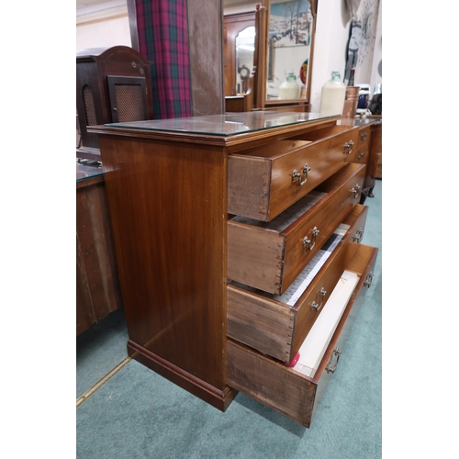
Give me the depth of the dark glass top seen at column 224, row 122. [feet] A rough figure will do. Tell me briefly.
5 ft.
From the camera, how far is point column 91, row 156 (feet)? A rough figure will do. Tell me briefly.
Roughly 5 ft.
Straight-line distance, point column 143, row 112 to the wooden side panel seen at column 172, row 250 (feet)? A rough figure will do. Tell me briefly.
~2 ft
Tell which is farther away: point column 89, row 147 or the wooden side panel seen at column 172, row 250. Tell me briefly.
Farther: point column 89, row 147
